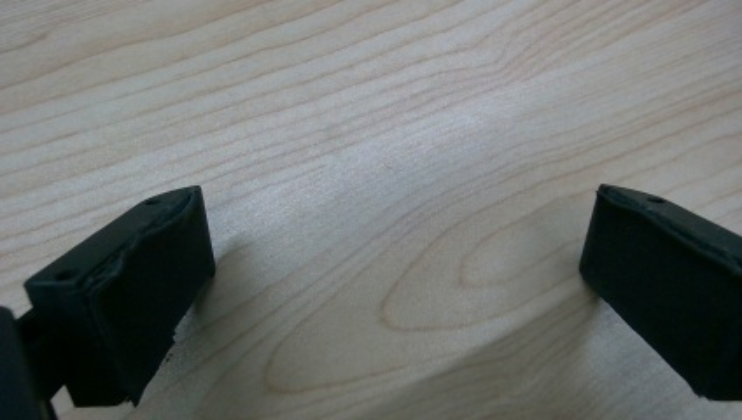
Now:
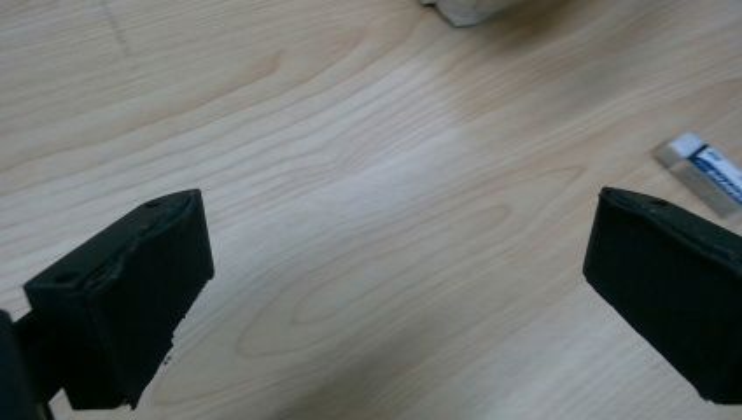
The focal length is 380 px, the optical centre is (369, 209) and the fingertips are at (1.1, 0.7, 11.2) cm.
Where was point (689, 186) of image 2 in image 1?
out of view
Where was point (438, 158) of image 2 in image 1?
[646, 61]
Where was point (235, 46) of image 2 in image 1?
out of view
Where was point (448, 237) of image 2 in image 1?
[678, 170]
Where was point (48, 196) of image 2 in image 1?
[115, 99]
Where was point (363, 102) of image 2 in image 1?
out of view
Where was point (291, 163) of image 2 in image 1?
[435, 63]
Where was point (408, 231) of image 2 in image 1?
[616, 160]
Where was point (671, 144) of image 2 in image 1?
out of view
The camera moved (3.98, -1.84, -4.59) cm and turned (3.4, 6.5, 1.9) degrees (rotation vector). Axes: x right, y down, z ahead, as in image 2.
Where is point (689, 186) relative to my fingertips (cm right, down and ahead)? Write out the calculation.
Match in image 1: out of view, so can't triangulate
Estimated depth ~ 18.2 cm
Right of the camera ~ 15.5 cm
Down from the camera ~ -1.1 cm
From the fingertips = (right, down, depth) - fingertips = (15.5, -1.1, 18.2) - (1.1, 0.7, 11.2) = (14.4, -1.8, 7.0) cm
Would the fingertips close on that exact spot? no
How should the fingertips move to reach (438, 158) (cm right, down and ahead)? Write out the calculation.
Match in image 1: (646, 61)
Lens distortion: small
Without the rotation = (646, 61) rotated by (-3.4, -6.5, -1.9) degrees = (576, 88)
Shift in x = 576 - 438 = 138 px
Pixels from centre = 576 - 369 = 207 px
Depth = (focal length * move right - pixels from centre * move ahead) / shift = (380 * 3.98 - 207 * (-4.59)) / 138 = (1512.4 - (-950.13)) / 138 = 2462.53 / 138 = 17.8 cm
Right of the camera = (x - centre x) * depth / focal length = (438 - 369) * 17.8 / 380 = 3.2 cm
Down from the camera = (y - centre y) * depth / focal length = (158 - 209) * 17.8 / 380 = -2.4 cm
From the fingertips = (right, down, depth) - fingertips = (3.2, -2.4, 17.8) - (1.1, 0.7, 11.2) = (2.1, -3.1, 6.6) cm
Would the fingertips close on that exact spot? no
